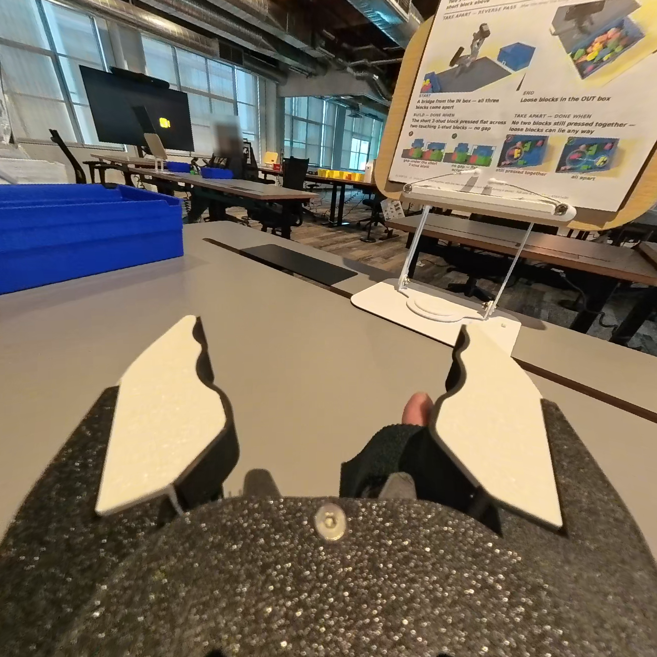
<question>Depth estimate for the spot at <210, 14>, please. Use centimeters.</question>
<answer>437.6 centimeters</answer>
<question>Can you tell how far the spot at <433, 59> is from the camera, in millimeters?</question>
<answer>380 millimeters</answer>
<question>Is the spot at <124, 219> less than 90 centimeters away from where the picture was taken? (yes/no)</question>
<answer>Yes</answer>
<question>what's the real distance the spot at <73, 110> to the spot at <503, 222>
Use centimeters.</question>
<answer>717.3 centimeters</answer>
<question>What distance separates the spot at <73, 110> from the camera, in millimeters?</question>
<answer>4890 millimeters</answer>
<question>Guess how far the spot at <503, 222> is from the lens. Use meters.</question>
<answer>2.272 meters</answer>
